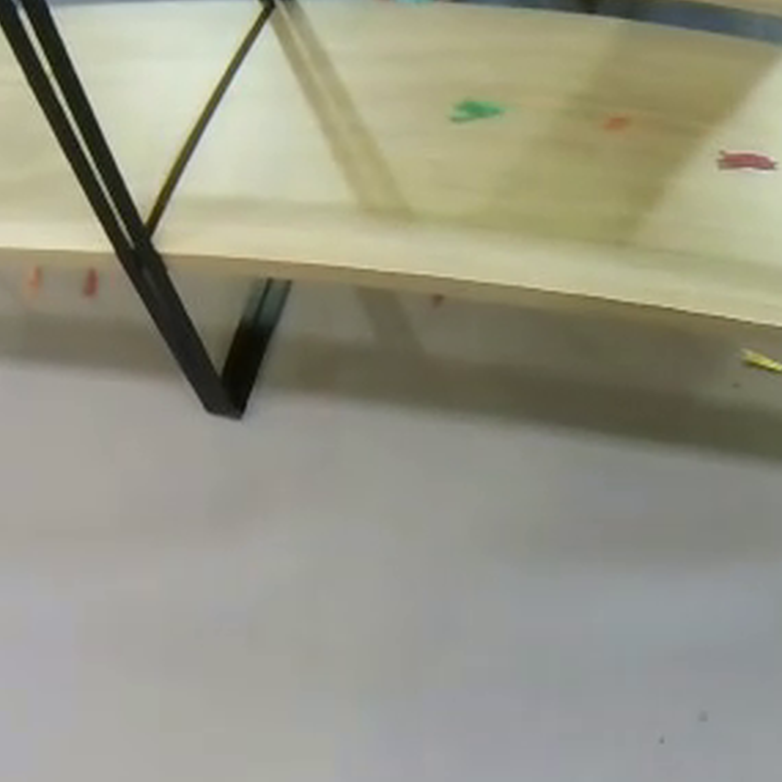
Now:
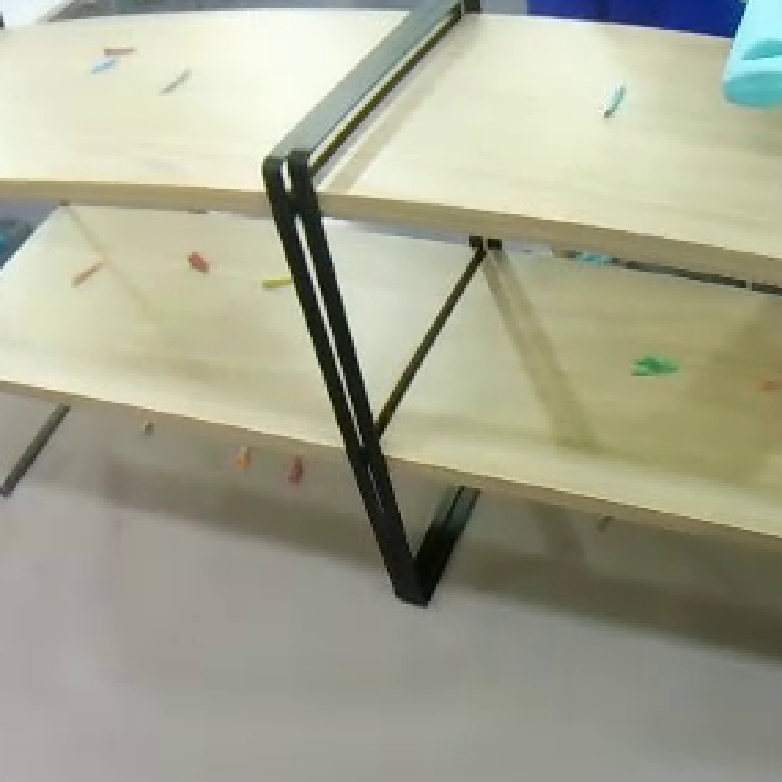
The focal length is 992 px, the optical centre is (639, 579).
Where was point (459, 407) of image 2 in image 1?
[246, 185]
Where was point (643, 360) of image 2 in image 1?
[462, 105]
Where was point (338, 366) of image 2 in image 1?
[88, 156]
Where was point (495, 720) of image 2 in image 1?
[331, 542]
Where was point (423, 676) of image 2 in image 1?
[247, 500]
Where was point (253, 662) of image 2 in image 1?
[62, 510]
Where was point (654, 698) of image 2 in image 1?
[510, 498]
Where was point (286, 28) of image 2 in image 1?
out of view
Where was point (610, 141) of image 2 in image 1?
out of view
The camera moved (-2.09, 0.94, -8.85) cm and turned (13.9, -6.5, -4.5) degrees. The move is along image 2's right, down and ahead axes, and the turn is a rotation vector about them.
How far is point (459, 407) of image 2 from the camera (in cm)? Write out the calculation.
Same point in image 1: (246, 185)
Lens distortion: too large to triangulate
Depth by eye ~ 57.5 cm
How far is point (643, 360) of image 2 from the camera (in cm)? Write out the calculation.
Same point in image 1: (462, 105)
Lens distortion: too large to triangulate
Depth by eye ~ 59.6 cm
